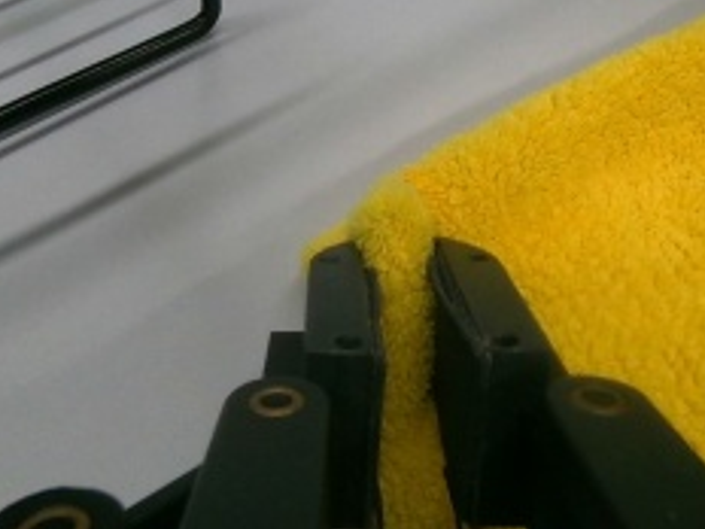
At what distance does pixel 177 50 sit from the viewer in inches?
5.51

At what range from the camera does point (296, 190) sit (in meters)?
0.127

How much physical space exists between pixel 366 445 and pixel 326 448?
0.64 inches

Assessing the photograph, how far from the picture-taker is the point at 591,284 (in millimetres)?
97

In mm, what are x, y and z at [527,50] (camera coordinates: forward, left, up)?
(148, -39, 48)

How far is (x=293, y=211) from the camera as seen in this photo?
12.5 centimetres

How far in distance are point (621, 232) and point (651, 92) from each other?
26 millimetres

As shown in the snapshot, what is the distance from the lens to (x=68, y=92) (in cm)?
13.2

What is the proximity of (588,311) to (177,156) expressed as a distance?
8.0cm

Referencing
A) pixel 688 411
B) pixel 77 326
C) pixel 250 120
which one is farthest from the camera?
pixel 250 120

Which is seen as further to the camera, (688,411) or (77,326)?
(77,326)

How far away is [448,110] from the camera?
138mm

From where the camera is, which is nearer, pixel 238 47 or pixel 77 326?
pixel 77 326

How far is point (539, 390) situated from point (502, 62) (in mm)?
95

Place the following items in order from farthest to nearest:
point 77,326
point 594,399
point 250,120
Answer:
point 250,120
point 77,326
point 594,399

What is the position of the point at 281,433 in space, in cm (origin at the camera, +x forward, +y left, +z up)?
(6.2, 0.7, -1.6)

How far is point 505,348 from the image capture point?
0.243ft

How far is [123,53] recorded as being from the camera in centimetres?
13.6

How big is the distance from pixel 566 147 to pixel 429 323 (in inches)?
1.45

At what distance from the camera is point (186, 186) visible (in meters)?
0.125

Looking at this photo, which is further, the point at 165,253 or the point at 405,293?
the point at 165,253

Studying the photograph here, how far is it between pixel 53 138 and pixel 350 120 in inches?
2.35

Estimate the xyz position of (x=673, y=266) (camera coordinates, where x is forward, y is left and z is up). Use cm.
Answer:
(9.8, -4.7, 0.0)
